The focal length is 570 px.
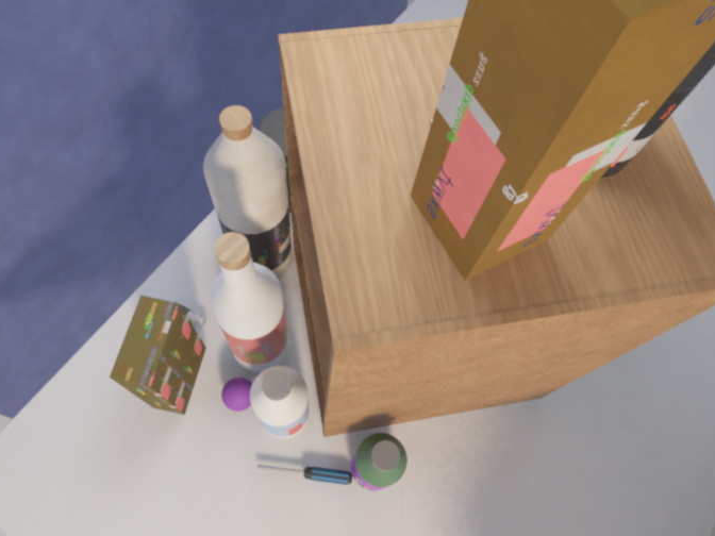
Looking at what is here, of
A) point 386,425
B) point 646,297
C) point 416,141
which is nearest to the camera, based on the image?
point 646,297

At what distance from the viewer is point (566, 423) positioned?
756 mm

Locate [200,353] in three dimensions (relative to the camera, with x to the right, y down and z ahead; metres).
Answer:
(-0.205, 0.112, 0.737)

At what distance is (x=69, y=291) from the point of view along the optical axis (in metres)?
1.192

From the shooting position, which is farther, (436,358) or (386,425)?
(386,425)

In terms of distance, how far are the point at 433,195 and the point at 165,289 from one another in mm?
534

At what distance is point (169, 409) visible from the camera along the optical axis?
70.7cm

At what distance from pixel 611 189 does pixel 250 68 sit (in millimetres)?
1054

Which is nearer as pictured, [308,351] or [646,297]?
[646,297]

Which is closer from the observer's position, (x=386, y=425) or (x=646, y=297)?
(x=646, y=297)

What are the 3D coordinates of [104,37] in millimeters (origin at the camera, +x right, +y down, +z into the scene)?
(-399, -363, 888)

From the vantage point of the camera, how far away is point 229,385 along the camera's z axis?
705 millimetres

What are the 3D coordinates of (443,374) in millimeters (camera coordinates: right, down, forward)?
(74, 92, 491)

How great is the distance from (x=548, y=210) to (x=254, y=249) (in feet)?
1.444

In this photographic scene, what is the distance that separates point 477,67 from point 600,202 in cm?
19.6

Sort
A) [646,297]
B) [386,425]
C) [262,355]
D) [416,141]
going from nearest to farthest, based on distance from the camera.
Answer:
[646,297]
[416,141]
[262,355]
[386,425]

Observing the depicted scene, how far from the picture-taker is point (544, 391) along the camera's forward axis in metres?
0.713

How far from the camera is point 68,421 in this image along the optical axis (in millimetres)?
711

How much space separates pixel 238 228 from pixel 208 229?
0.657ft

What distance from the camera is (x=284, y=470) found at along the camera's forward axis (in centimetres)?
69.7

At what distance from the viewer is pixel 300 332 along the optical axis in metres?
0.780

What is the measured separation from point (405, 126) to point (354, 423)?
37.5 centimetres

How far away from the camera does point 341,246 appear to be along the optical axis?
38.6 cm
